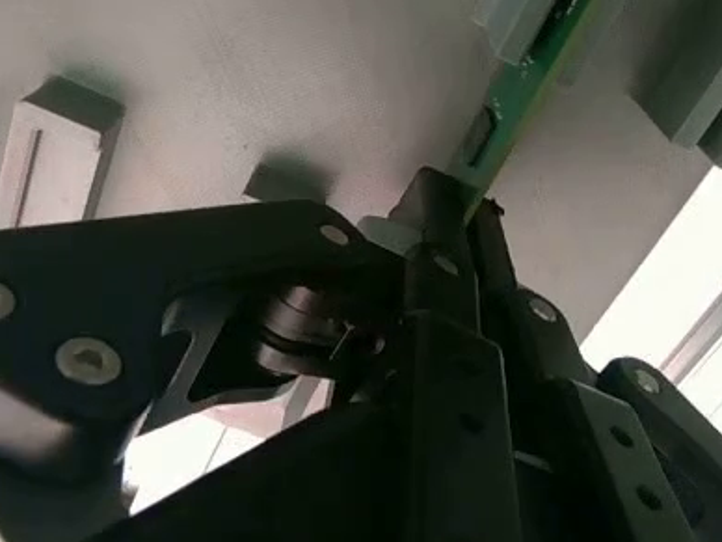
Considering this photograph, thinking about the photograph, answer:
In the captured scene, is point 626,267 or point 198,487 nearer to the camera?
point 198,487

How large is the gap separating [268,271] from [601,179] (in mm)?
86

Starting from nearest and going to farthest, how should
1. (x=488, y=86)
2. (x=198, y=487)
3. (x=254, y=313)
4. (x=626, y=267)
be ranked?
(x=198, y=487) → (x=254, y=313) → (x=488, y=86) → (x=626, y=267)

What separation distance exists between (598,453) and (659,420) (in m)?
0.029

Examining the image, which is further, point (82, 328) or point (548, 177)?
point (548, 177)

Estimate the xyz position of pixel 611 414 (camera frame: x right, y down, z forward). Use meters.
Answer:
(0.034, 0.019, 0.098)

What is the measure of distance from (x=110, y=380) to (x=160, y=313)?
0.013m

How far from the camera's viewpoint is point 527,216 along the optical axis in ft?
0.533

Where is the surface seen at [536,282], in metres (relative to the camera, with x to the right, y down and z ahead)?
(0.041, 0.003, 0.171)

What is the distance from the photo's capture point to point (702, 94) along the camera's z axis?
0.418 ft

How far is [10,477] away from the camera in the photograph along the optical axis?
72 millimetres

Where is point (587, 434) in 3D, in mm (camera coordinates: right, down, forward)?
(29, 21, 92)

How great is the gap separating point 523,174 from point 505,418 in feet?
0.265

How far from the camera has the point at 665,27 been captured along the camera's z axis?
0.459 ft

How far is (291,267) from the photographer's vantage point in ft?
0.348

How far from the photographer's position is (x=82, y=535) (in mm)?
71

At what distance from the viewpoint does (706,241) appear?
0.560 feet

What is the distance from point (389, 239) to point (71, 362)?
0.222 ft

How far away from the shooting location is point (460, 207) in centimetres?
14.6

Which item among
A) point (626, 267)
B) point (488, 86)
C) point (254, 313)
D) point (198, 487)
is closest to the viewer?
point (198, 487)

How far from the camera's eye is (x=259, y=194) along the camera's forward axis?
164 millimetres

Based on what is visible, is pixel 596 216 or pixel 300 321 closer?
pixel 300 321

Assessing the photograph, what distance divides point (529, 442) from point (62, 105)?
112 millimetres
